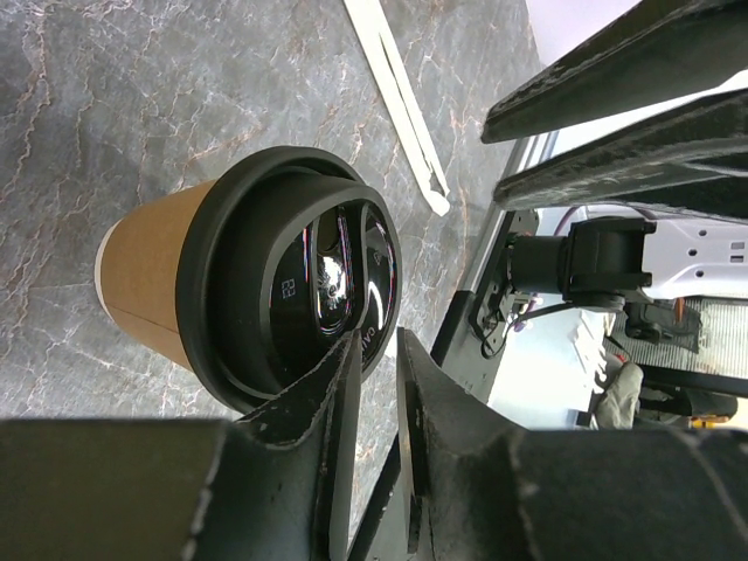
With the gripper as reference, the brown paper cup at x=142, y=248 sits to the left.
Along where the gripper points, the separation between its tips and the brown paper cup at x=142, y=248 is 0.02 metres.
